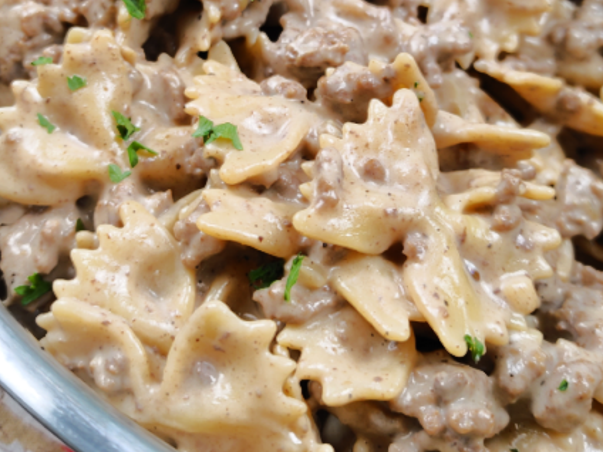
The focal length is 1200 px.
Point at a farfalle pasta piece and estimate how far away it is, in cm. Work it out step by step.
Pixel: (398, 218)
Edge pixels: (344, 127), (484, 340)
Apparent size = sqrt((484 - 344)^2 + (340 - 127)^2) = 255 px
Physical size ≈ 4.2 cm
Depth = focal length * physical size / apparent size = 1200 * 4.2 / 255 = 19.8 cm
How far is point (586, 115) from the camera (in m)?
0.24
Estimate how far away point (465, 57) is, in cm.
23.5
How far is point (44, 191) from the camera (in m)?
0.22
